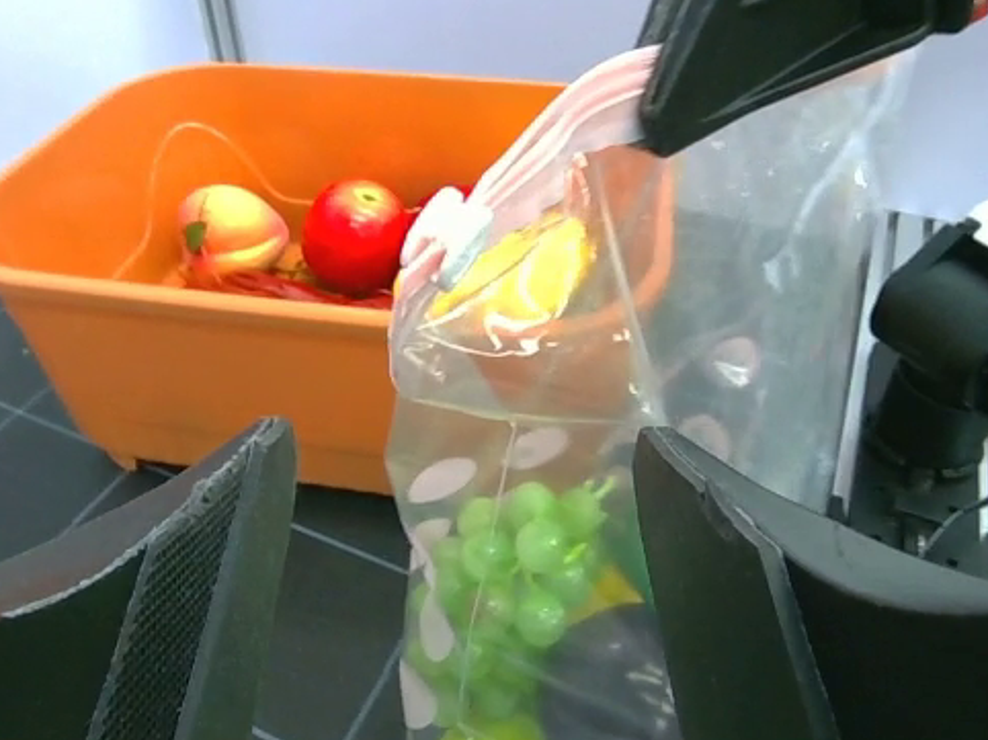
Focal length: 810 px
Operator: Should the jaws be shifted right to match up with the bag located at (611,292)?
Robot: yes
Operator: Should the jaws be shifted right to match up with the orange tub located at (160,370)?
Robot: no
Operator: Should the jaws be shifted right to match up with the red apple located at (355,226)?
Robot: no
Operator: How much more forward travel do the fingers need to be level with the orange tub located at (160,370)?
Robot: approximately 17.6 centimeters
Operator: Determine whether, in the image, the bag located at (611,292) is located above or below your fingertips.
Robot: above
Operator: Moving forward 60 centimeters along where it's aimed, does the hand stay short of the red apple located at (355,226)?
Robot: no
